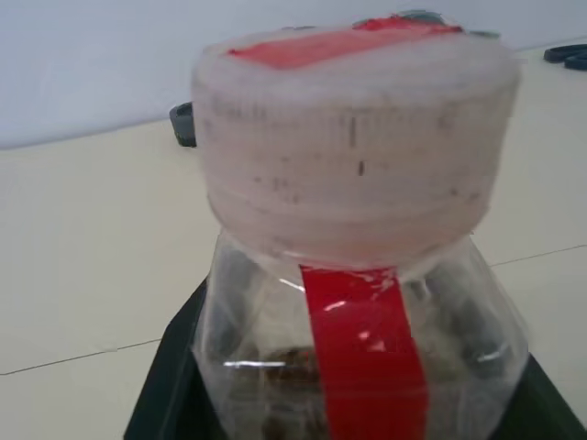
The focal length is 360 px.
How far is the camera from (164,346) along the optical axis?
72 mm

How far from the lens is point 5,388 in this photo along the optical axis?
8.42 inches

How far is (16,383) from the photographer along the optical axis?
0.706ft

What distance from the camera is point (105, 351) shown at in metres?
0.23
